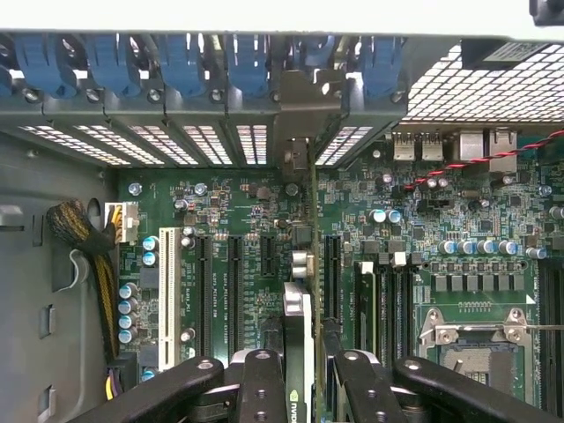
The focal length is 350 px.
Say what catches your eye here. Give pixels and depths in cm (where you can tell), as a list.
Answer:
- gpu (297, 320)
- green motherboard (441, 212): 22.8 cm
- silver processor socket (480, 338): 22.4 cm

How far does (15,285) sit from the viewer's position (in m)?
0.14

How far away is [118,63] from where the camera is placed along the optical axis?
0.10m

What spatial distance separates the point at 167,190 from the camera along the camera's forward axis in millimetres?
222

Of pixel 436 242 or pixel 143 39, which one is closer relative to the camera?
pixel 143 39

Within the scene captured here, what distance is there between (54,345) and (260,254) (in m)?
0.12

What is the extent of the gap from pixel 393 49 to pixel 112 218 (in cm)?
16.3

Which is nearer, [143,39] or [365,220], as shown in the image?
[143,39]

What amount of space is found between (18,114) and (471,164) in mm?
226

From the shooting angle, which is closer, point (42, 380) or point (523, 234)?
point (42, 380)

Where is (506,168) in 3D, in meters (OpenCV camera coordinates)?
(0.131, -0.027, 0.201)

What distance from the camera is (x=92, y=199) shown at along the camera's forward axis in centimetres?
20.1

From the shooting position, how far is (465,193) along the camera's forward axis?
22.7cm

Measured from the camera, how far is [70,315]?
0.586ft

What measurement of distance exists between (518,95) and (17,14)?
0.18m

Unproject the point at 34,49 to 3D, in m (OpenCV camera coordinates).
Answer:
(-0.070, -0.048, 0.098)

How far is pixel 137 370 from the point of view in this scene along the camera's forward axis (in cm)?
21.3

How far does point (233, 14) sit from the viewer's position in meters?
0.07
